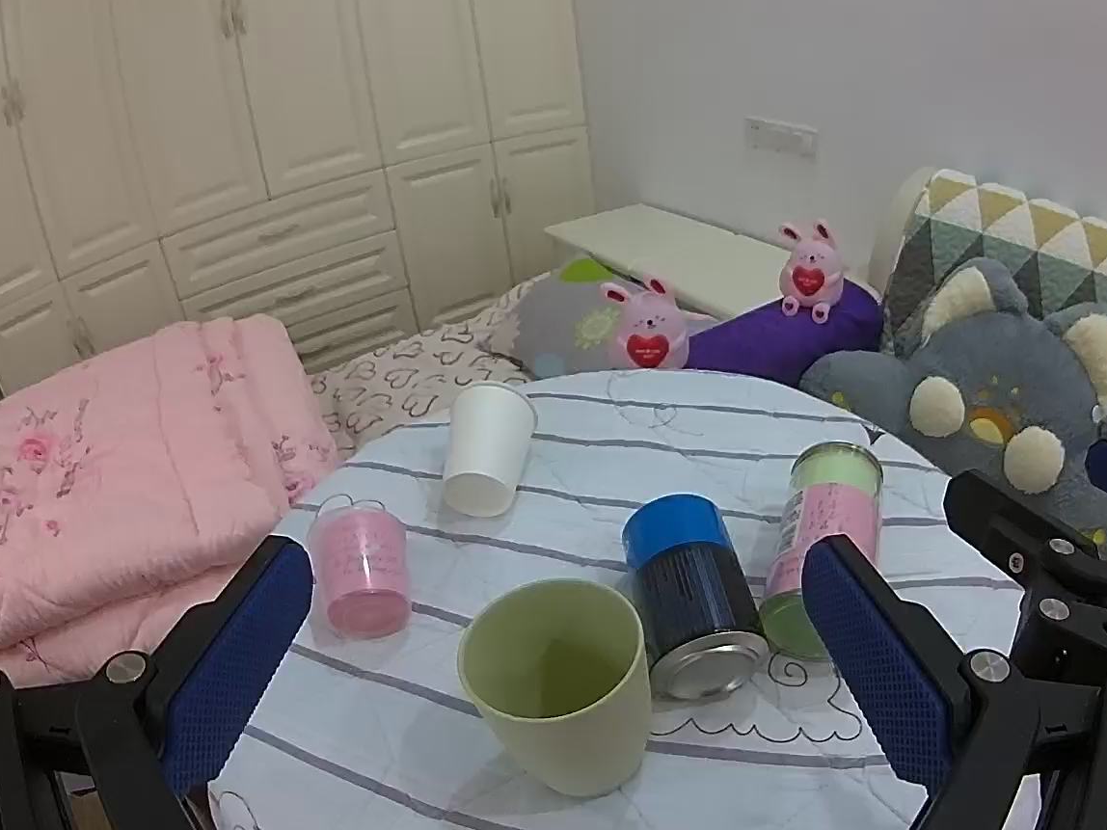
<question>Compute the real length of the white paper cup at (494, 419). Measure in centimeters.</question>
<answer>Around 10.3 cm.</answer>
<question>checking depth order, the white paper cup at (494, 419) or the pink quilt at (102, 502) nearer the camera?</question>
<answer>The white paper cup.</answer>
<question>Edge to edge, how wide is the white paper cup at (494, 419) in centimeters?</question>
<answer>Around 5.8 cm.</answer>
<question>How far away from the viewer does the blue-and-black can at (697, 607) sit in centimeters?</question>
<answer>Around 27.6 cm.</answer>
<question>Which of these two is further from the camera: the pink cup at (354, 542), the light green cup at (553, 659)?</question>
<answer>The pink cup.</answer>
